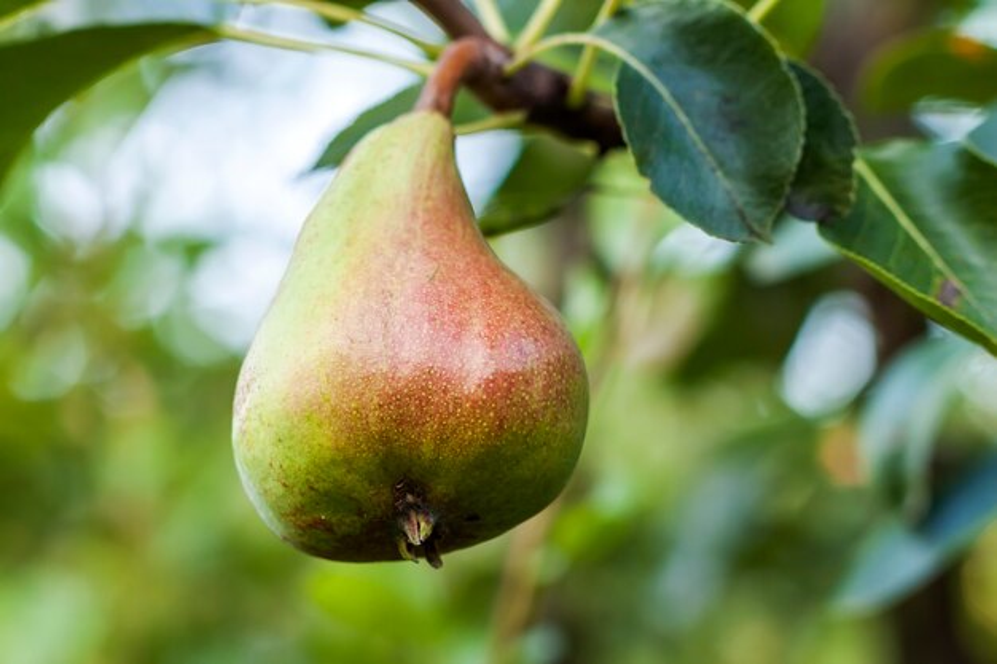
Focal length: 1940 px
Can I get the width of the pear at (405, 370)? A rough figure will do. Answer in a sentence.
I'd put it at 0.06 meters.
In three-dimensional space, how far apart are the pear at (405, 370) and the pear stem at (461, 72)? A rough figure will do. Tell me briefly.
Estimated: 0.08 meters.
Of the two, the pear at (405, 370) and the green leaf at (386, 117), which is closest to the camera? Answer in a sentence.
It looks like the pear is nearer.
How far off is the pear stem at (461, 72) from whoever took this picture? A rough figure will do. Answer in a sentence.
I'd say 0.38 meters.
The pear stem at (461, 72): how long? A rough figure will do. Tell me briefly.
Looks like 0.02 meters.
